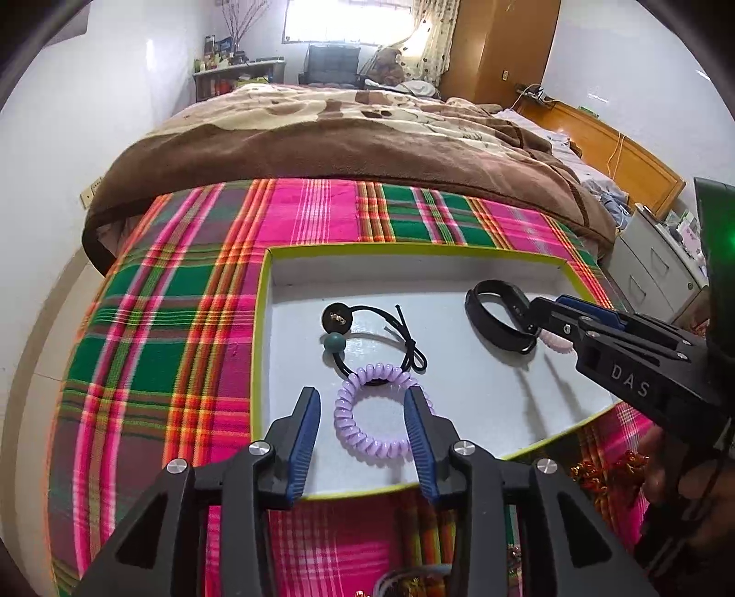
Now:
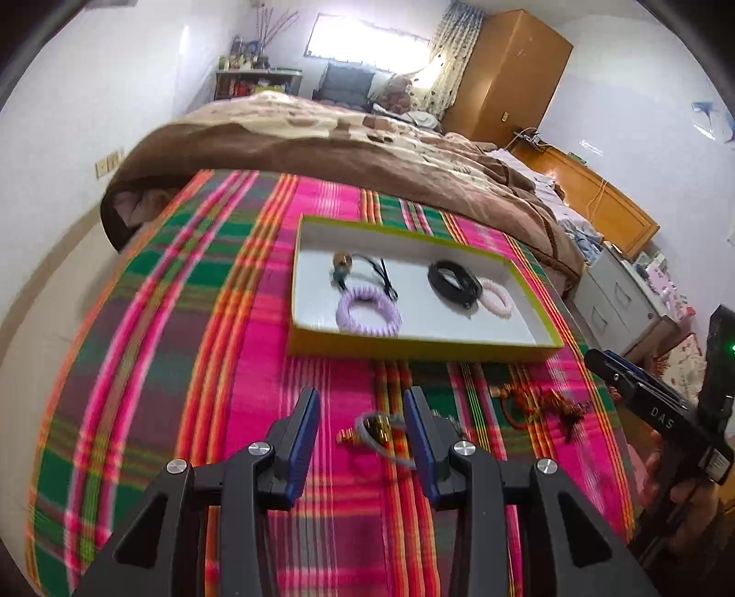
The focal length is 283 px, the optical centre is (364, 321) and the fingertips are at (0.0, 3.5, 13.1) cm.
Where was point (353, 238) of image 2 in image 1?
[353, 267]
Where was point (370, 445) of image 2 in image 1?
out of view
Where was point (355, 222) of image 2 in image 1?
[354, 242]
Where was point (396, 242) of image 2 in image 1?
[416, 264]
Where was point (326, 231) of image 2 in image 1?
[311, 266]
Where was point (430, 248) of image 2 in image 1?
[466, 264]
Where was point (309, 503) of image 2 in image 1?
out of view
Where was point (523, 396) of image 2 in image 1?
[594, 480]
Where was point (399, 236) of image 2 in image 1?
[421, 254]
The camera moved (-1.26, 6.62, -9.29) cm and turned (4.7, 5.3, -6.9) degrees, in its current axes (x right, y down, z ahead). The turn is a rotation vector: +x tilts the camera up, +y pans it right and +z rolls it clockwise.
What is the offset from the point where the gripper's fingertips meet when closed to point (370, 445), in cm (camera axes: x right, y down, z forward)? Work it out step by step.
Match in image 1: out of view, so can't triangulate
Estimated depth ≈ 15.1 cm
Right of the camera ≈ 0.4 cm
Down from the camera ≈ 7.1 cm
From the fingertips = (right, down, depth) - fingertips = (0.4, 7.1, 15.1) - (0.0, 3.5, 13.1) = (0.4, 3.6, 2.0) cm
Would closing now pinch that exact spot? no
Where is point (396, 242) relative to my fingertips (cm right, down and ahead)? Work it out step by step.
Match in image 1: (416, 264)
Lens distortion: small
Without the rotation = (416, 264) rotated by (-4.7, -5.3, 6.9) degrees = (394, 293)
Parallax in y = 293 - 242 = 51 px
Pixels from centre = 293 - 321 = -28 px
Depth = (focal length · move down - pixels from centre · move ahead) / parallax = (283 · 6.62 - (-28) · (-9.29)) / 51 = (1873.46 - 260.12) / 51 = 1613.34 / 51 = 31.6 cm
Right of the camera ≈ 3.7 cm
Down from the camera ≈ -9.0 cm
From the fingertips = (right, down, depth) - fingertips = (3.7, -9.0, 31.6) - (0.0, 3.5, 13.1) = (3.7, -12.5, 18.5) cm
Would closing now pinch that exact spot? no
